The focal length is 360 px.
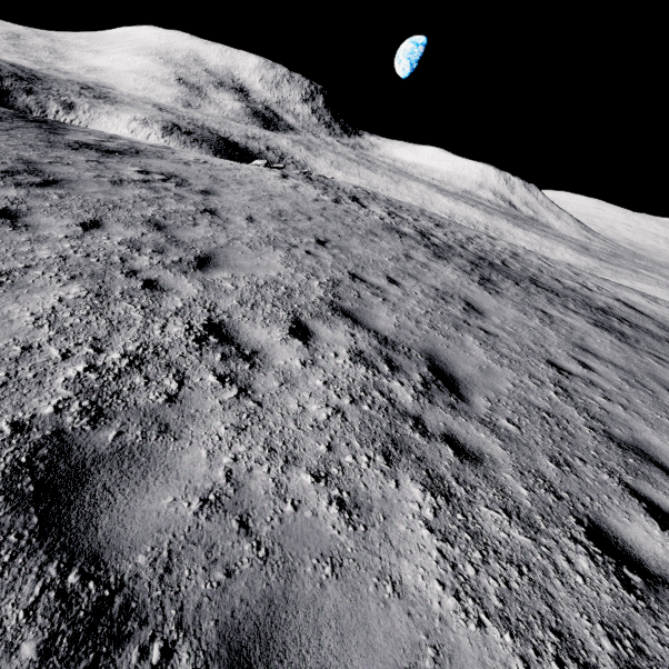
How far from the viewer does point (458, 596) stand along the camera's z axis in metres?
2.13

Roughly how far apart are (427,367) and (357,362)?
3.48 feet

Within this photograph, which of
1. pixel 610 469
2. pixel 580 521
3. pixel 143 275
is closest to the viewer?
pixel 580 521

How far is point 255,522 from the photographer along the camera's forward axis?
2.17 metres

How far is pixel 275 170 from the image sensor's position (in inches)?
865

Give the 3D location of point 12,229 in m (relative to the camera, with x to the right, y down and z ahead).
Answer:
(-4.40, -1.44, 4.83)

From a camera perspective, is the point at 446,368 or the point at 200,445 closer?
the point at 200,445

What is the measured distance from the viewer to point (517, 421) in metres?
4.17

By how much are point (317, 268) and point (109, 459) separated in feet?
18.1

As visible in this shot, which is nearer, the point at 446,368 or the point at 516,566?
the point at 516,566

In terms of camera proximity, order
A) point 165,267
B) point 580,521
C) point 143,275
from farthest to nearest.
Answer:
1. point 165,267
2. point 143,275
3. point 580,521

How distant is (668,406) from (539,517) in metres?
5.43

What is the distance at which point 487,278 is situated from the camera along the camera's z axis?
11709mm

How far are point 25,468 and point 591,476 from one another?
4743mm

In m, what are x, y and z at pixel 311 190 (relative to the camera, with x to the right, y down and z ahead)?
(-1.18, -7.45, 18.40)

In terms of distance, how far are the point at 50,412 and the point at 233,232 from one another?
19.8ft

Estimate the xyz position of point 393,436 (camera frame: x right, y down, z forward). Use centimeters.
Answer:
(55, 93, 326)

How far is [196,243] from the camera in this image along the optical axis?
21.2 feet

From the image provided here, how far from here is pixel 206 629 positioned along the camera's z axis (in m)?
1.62

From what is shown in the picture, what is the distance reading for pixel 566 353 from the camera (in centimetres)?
722

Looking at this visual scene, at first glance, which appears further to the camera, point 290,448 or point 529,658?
point 290,448

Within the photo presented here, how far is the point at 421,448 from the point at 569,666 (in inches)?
61.8

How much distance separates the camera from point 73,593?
1583 millimetres
